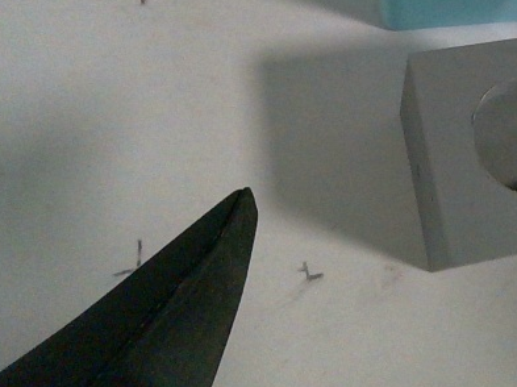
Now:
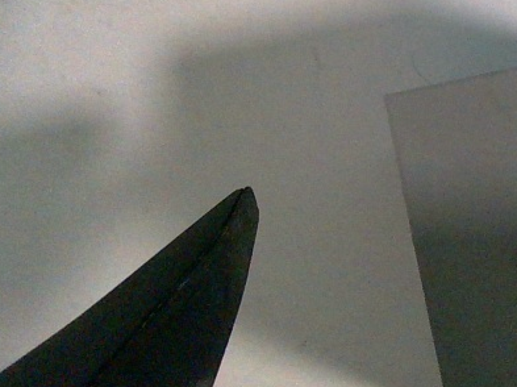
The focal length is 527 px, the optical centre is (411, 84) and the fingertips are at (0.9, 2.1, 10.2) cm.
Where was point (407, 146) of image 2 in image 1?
[416, 74]
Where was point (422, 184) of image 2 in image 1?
[423, 89]
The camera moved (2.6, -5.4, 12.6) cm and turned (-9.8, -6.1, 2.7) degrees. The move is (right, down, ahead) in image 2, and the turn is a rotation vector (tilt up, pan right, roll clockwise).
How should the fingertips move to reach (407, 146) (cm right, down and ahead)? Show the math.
In image 1: (416, 74)
Lens distortion: small
Corrected for the turn = (416, 74) rotated by (9.8, 6.1, -2.7) degrees = (470, -19)
Parallax in y = -19 - 146 = -165 px
Pixels from centre = -19 - 84 = -103 px
Depth = (focal length · move down - pixels from centre · move ahead) / parallax = (527 · (-5.4) - (-103) · 12.6) / (-165) = (-2845.8 - (-1297.8)) / (-165) = -1548 / (-165) = 9.4 cm
Right of the camera = (x - centre x) · depth / focal length = (407 - 411) · 9.4 / 527 = -0.1 cm
Down from the camera = (y - centre y) · depth / focal length = (146 - 84) · 9.4 / 527 = 1.1 cm
From the fingertips = (right, down, depth) - fingertips = (-0.1, 1.1, 9.4) - (0.9, 2.1, 10.2) = (-1.0, -1.0, -0.8) cm
Would the fingertips close on that exact spot? maybe
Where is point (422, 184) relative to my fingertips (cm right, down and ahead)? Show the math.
In image 1: (423, 89)
Lens distortion: small
Corrected for the turn = (423, 89) rotated by (9.8, 6.1, -2.7) degrees = (478, -4)
Parallax in y = -4 - 184 = -188 px
Pixels from centre = -4 - 84 = -88 px
Depth = (focal length · move down - pixels from centre · move ahead) / parallax = (527 · (-5.4) - (-88) · 12.6) / (-188) = (-2845.8 - (-1108.8)) / (-188) = -1737 / (-188) = 9.2 cm
Right of the camera = (x - centre x) · depth / focal length = (422 - 411) · 9.2 / 527 = 0.2 cm
Down from the camera = (y - centre y) · depth / focal length = (184 - 84) · 9.2 / 527 = 1.7 cm
From the fingertips = (right, down, depth) - fingertips = (0.2, 1.7, 9.2) - (0.9, 2.1, 10.2) = (-0.7, -0.4, -1.0) cm
Would the fingertips close on that exact spot? yes
